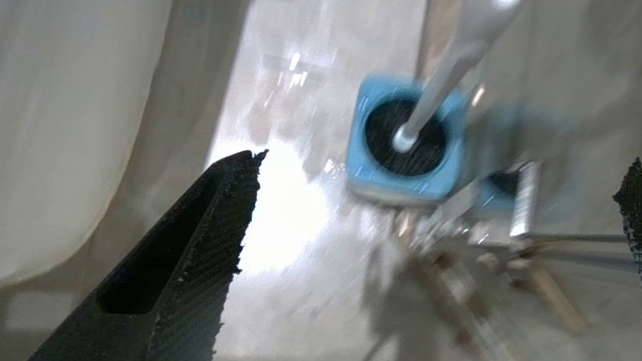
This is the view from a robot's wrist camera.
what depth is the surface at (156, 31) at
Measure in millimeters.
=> ~605 mm
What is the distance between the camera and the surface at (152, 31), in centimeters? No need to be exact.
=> ~60 cm
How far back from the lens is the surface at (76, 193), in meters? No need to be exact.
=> ~0.54 m
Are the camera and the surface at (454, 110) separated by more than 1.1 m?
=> no
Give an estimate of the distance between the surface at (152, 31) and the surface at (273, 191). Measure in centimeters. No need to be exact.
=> ~22 cm
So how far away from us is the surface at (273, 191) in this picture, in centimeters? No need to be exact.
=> ~61 cm
